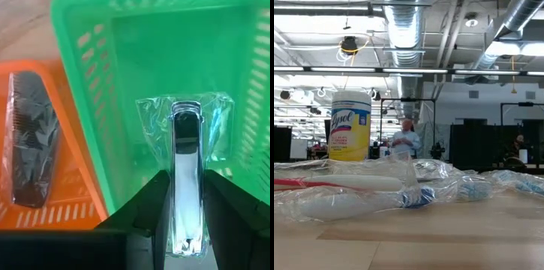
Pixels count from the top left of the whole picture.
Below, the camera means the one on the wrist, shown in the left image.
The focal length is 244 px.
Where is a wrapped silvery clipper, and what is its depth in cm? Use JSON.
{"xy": [185, 157], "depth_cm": 10.2}
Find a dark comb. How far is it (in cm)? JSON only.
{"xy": [27, 138], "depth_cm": 17.3}
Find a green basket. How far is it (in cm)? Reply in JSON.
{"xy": [267, 112], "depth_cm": 15.0}
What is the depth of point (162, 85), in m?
0.166
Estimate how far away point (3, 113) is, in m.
0.164
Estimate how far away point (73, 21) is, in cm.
9.6
